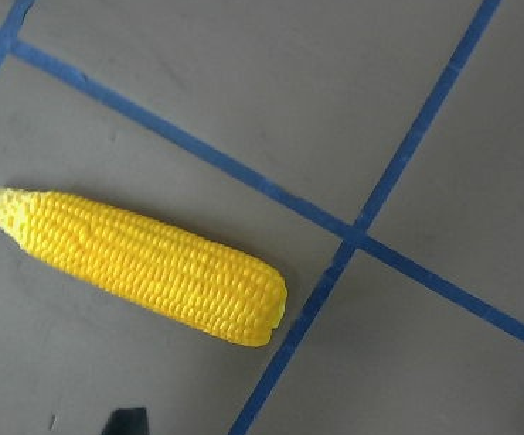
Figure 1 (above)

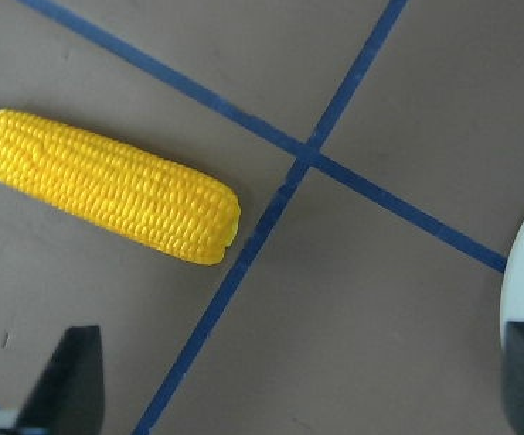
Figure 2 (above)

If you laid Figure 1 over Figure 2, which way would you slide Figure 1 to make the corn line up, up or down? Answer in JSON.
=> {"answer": "up"}
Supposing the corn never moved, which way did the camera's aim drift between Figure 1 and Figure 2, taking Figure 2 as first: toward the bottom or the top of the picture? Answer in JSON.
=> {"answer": "the top"}
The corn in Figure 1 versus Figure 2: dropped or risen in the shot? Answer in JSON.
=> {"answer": "dropped"}
